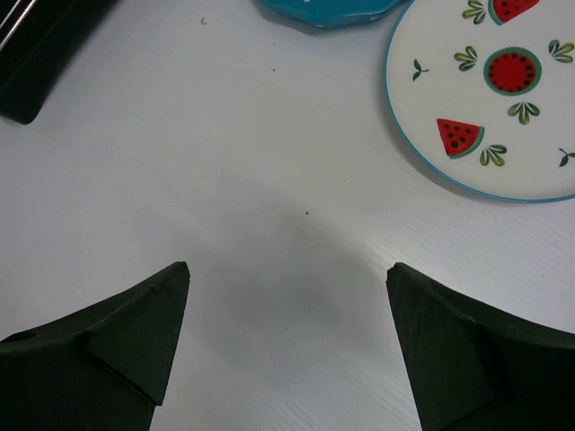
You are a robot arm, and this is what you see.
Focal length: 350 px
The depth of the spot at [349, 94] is 0.303 m.
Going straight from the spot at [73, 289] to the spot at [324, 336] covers 0.228 m.
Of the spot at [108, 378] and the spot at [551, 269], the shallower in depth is the spot at [108, 378].
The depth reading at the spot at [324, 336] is 0.273 m.
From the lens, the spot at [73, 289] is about 0.314 m away.
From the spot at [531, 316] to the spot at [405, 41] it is 0.241 m.
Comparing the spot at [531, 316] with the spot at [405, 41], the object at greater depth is the spot at [405, 41].
